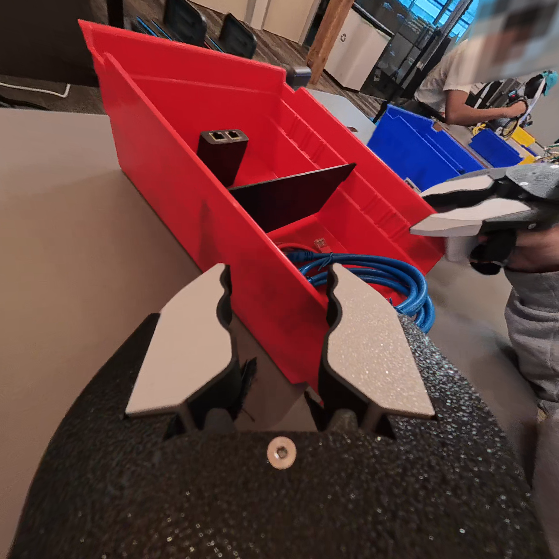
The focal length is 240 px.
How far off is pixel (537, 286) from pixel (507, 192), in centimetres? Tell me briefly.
Approximately 11.8 centimetres.
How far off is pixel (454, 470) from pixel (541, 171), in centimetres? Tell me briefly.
Approximately 32.4 centimetres.
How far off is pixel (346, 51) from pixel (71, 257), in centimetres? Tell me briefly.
Approximately 491.7 centimetres.
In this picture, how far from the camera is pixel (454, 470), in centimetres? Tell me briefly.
Around 5.0 centimetres.
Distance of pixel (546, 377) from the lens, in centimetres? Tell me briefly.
31.2 centimetres, roughly.
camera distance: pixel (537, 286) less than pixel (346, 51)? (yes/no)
yes
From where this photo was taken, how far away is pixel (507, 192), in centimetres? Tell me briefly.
It's 25.1 centimetres away.
